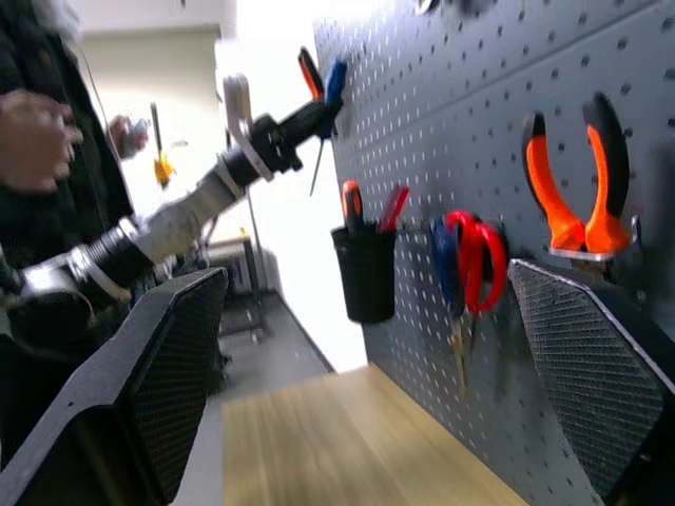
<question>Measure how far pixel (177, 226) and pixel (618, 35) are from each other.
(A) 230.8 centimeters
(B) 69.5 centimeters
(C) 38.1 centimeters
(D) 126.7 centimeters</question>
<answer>(C) 38.1 centimeters</answer>
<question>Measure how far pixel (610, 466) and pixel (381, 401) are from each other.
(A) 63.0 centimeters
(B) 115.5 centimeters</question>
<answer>(A) 63.0 centimeters</answer>
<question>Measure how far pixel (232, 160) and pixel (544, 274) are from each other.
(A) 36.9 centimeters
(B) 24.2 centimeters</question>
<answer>(A) 36.9 centimeters</answer>
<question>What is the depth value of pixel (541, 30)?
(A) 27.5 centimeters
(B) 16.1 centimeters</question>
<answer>(A) 27.5 centimeters</answer>
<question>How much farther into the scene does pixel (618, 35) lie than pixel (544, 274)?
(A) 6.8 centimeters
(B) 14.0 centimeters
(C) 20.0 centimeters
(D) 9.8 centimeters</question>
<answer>(B) 14.0 centimeters</answer>
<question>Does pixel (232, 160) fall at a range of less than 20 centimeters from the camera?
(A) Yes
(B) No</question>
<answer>(B) No</answer>
